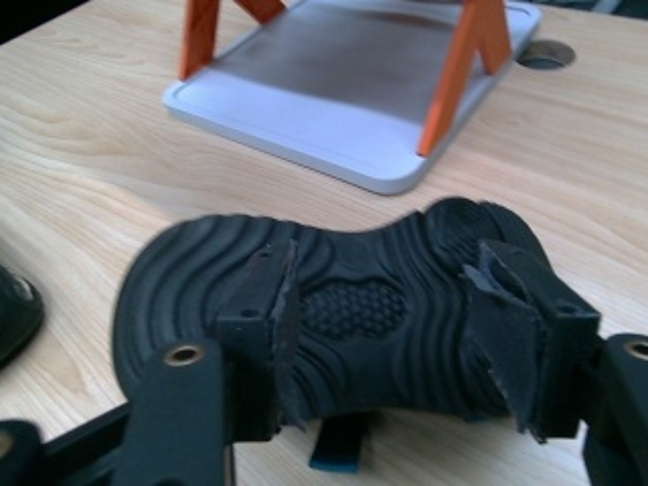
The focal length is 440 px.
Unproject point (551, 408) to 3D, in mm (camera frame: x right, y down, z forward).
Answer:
(39, 28, 73)

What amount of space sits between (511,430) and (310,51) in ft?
1.125

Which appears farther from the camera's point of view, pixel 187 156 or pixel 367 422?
pixel 187 156

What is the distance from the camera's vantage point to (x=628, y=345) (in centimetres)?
6.4

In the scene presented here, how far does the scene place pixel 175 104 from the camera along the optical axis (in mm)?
374

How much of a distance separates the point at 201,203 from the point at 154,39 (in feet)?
0.909

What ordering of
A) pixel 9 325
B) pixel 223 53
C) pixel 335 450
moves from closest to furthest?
pixel 335 450 < pixel 9 325 < pixel 223 53

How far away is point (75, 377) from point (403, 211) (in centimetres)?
20.3

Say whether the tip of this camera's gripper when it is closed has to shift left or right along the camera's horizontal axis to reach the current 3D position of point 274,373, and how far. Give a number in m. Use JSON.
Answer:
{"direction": "left", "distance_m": 0.024}

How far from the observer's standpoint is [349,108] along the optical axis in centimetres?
33.2

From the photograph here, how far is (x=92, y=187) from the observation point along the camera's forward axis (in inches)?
13.21

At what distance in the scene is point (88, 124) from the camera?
1.287 ft

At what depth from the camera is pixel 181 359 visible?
69 mm

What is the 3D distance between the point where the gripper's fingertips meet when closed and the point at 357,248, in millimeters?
62

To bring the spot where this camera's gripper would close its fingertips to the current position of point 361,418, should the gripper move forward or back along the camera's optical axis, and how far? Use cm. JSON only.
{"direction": "forward", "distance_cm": 8.5}

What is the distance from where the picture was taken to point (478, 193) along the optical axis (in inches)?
10.65

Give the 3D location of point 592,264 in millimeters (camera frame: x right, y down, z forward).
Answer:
(143, 11, 226)

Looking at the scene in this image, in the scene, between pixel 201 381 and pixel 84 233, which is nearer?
pixel 201 381

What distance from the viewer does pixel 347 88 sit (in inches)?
13.76

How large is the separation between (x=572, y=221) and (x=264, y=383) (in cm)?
23.3

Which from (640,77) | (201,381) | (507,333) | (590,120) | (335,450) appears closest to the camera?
(201,381)

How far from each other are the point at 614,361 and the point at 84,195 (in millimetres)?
349

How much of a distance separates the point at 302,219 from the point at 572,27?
30.4 cm

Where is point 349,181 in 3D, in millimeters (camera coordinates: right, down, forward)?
(17, -41, 293)

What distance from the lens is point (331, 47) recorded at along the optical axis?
39.4 centimetres

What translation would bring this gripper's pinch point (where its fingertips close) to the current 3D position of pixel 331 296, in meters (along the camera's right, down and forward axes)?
(-0.013, 0.013, 0.051)

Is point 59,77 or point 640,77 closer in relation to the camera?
point 640,77
